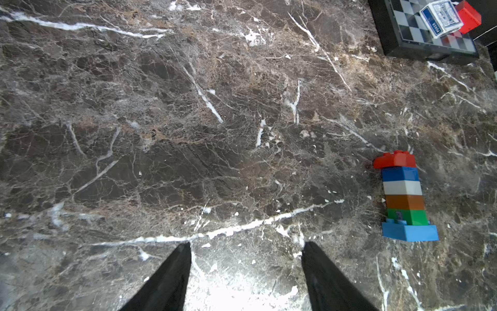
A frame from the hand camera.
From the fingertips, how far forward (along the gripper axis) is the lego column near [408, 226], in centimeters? 10.4 cm in the pointing direction.
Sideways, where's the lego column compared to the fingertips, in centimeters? That's 22.2 cm to the right.
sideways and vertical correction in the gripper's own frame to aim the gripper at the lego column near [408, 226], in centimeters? Go 22.2 cm to the right and 10.3 cm down.
